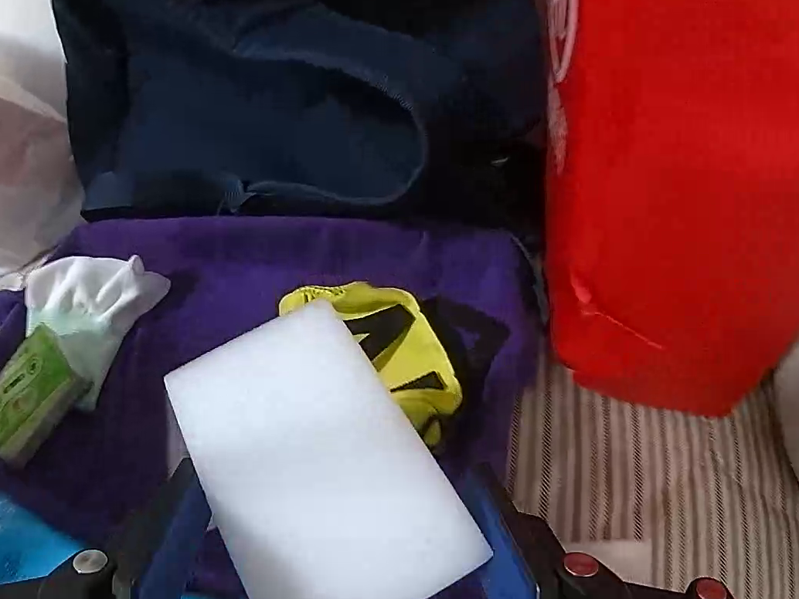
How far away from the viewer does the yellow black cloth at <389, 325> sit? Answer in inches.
9.3 inches.

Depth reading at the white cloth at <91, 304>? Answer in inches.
10.9 inches.

